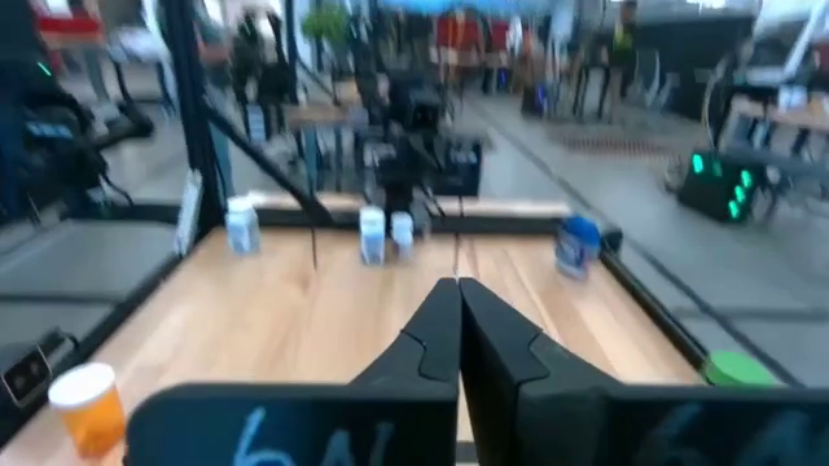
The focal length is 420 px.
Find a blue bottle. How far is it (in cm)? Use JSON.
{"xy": [579, 237], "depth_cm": 67.8}
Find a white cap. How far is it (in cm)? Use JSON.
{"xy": [84, 383], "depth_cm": 36.3}
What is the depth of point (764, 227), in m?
2.945
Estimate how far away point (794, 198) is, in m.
2.933
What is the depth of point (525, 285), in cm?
66.9
